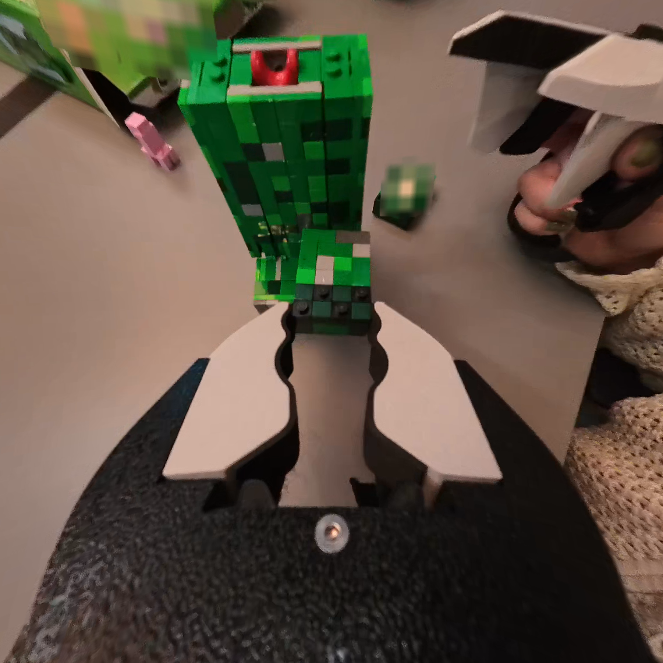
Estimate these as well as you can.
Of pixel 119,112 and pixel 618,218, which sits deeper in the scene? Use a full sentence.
Of pixel 119,112 and pixel 618,218, the one sitting further away is pixel 119,112.
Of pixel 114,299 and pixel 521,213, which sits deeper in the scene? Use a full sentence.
Of pixel 114,299 and pixel 521,213, the one sitting further away is pixel 114,299.
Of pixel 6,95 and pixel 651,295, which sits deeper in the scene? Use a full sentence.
Of pixel 6,95 and pixel 651,295, the one sitting further away is pixel 6,95.
